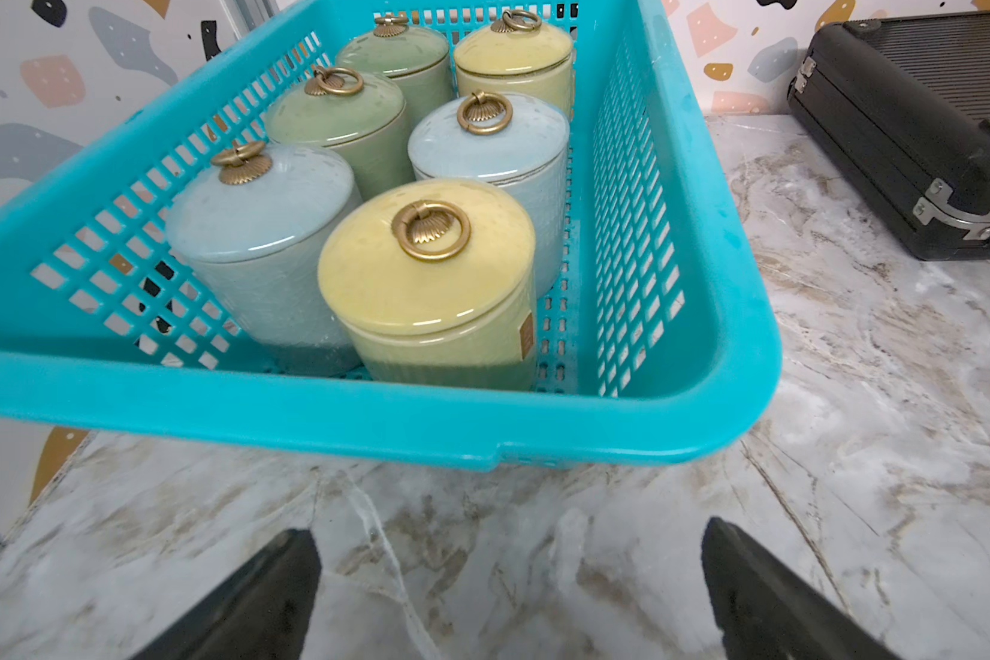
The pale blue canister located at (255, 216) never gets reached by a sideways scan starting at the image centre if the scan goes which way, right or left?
Right.
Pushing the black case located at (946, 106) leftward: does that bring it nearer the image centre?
Yes.
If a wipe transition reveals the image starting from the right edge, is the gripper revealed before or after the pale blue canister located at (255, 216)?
Before.
